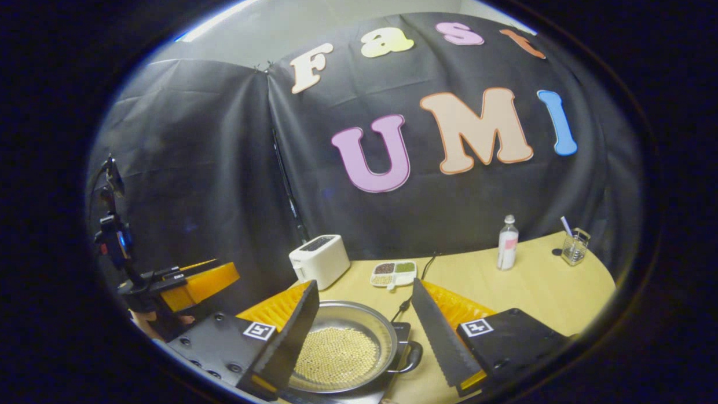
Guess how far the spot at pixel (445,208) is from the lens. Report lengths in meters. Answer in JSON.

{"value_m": 0.635}

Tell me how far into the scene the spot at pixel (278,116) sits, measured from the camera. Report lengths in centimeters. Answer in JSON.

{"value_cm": 75.9}

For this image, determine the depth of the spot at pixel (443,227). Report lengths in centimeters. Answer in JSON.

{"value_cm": 65.7}

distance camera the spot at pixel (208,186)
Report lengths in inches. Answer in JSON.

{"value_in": 22.8}

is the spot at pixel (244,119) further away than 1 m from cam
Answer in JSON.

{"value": false}

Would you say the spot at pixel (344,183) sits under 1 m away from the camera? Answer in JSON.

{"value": true}

